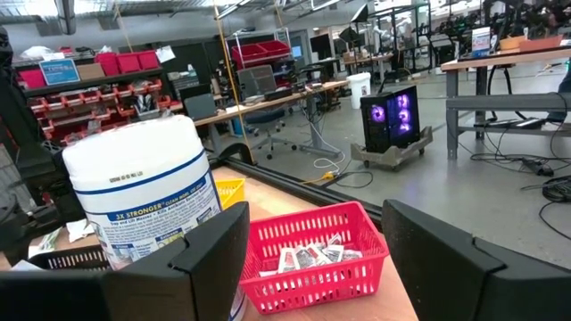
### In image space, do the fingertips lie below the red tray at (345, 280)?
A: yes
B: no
B

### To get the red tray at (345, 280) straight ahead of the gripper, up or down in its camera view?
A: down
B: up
A

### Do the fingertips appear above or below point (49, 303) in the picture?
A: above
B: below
A

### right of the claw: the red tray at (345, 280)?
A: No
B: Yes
B

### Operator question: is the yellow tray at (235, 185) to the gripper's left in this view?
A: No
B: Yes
B

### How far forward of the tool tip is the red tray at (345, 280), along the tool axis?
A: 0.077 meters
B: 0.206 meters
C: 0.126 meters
C

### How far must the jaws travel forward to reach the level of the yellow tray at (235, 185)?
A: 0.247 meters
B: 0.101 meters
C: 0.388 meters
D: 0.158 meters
C

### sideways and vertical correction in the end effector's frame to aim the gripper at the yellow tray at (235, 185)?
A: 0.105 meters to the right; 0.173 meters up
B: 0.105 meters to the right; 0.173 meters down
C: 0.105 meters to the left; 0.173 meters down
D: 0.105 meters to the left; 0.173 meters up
C

